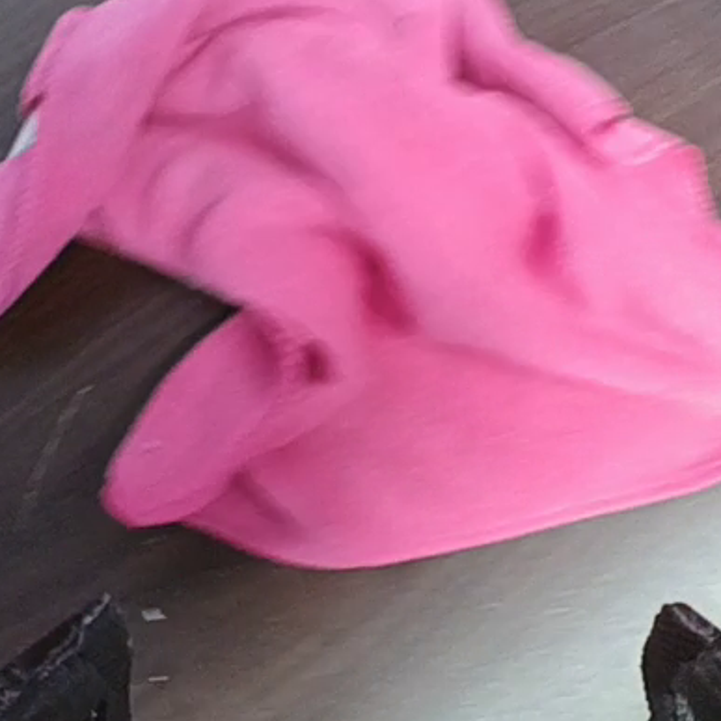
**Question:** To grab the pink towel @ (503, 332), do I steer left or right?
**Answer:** right

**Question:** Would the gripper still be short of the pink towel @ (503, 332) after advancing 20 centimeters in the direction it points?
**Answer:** nope

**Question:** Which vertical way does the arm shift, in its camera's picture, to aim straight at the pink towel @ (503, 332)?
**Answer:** up

